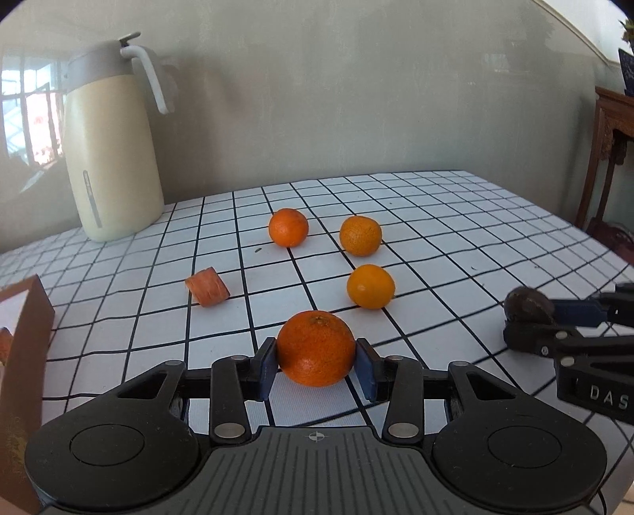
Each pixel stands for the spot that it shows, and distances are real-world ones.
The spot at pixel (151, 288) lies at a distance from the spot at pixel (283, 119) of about thirty-six centimetres.
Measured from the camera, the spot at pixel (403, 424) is six centimetres away.
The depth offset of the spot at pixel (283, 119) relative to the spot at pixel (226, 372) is thirty-six centimetres.
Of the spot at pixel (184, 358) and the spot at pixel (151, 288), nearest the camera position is the spot at pixel (184, 358).
